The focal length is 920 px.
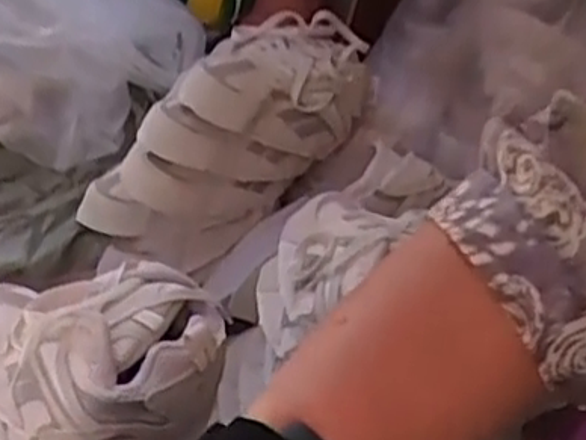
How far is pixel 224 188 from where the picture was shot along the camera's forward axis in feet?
2.96

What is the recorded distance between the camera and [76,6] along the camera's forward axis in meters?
1.09

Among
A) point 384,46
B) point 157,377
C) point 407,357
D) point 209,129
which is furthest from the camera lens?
point 384,46

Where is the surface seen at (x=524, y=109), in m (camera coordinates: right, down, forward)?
(0.234, -0.111, 0.960)

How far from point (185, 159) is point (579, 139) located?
57.2 cm

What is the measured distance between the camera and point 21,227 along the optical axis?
39.98 inches

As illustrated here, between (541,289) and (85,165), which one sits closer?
(541,289)

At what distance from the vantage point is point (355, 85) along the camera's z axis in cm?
95.4

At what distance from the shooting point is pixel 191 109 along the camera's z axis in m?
0.85

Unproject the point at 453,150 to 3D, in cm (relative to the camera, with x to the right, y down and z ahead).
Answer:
(17.2, -7.4, 101.0)

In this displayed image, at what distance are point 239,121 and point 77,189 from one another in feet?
0.91

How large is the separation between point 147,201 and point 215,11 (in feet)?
1.76

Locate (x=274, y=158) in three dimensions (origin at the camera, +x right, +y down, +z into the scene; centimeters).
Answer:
(-1.9, -6.1, 92.0)

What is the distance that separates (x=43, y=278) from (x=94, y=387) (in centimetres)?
46.4

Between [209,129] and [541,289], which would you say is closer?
[541,289]

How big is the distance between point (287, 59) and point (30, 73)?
33.6 cm

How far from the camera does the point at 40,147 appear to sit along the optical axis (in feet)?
3.59

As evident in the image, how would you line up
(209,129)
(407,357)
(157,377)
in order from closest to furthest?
1. (407,357)
2. (157,377)
3. (209,129)

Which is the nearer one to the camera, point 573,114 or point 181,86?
point 573,114

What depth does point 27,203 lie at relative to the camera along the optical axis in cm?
106.1

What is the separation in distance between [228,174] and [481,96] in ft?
0.95

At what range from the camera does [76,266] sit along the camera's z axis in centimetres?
100.7

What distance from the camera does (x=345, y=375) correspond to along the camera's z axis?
29.5 cm
